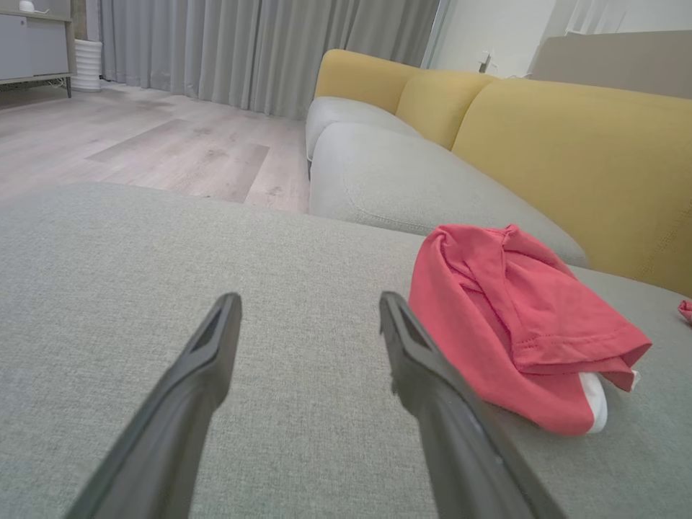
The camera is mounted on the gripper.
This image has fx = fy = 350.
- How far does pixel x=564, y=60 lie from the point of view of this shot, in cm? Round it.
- 157 centimeters.
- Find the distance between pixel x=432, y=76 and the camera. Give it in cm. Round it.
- 221 centimeters.
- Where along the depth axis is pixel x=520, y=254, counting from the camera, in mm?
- 296 millimeters.
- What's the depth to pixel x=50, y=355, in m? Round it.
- 0.19 meters.
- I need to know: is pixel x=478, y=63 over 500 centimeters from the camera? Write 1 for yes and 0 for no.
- 0
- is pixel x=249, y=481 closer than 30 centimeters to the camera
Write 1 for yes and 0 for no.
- 1
